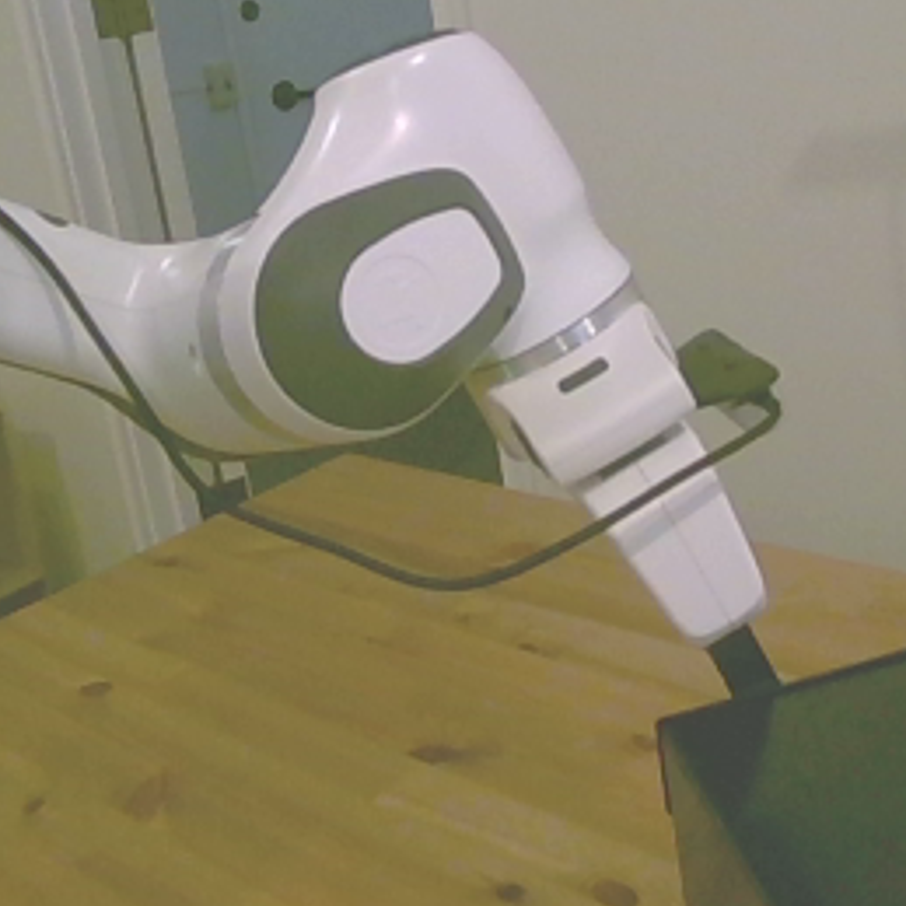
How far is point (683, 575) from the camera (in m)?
0.516
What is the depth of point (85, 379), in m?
0.557
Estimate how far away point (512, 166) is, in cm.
54.2
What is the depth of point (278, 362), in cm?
47.9
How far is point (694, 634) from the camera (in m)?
0.521
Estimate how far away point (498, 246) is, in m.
0.518
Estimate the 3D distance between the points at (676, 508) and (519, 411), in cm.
7.8
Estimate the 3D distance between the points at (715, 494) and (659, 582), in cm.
3.9
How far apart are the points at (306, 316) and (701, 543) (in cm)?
17.0
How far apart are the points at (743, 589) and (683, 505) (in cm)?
4.0
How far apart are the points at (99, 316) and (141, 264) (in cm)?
3.0
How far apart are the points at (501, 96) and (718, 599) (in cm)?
21.4
